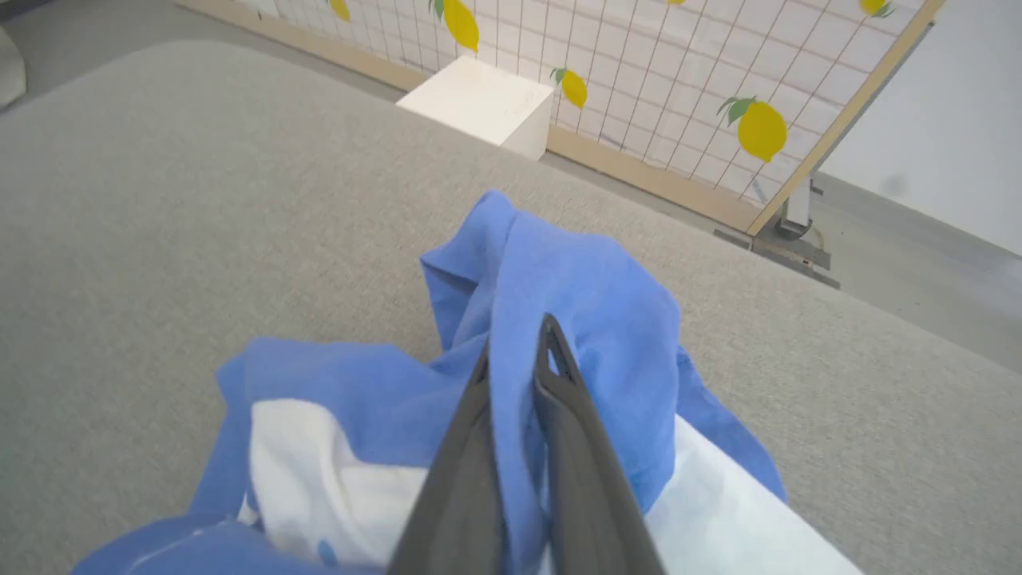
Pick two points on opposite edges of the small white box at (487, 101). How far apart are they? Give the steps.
Actual size ≈ 25.7 cm
Edge pixels: (429, 79), (548, 125)
Apparent size = √((548 − 429)² + (125 − 79)²) = 128 px
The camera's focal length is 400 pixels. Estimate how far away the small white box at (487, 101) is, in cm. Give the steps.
Depth = focal length × actual size / apparent size = 400 × 25.7 / 128 = 80.3 cm
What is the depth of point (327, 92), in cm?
36.5
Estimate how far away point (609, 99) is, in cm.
74.6
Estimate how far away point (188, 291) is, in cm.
22.1
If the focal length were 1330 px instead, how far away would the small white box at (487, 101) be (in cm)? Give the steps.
Depth = focal length × actual size / apparent size = 1330 × 25.7 / 128 = 267.0 cm
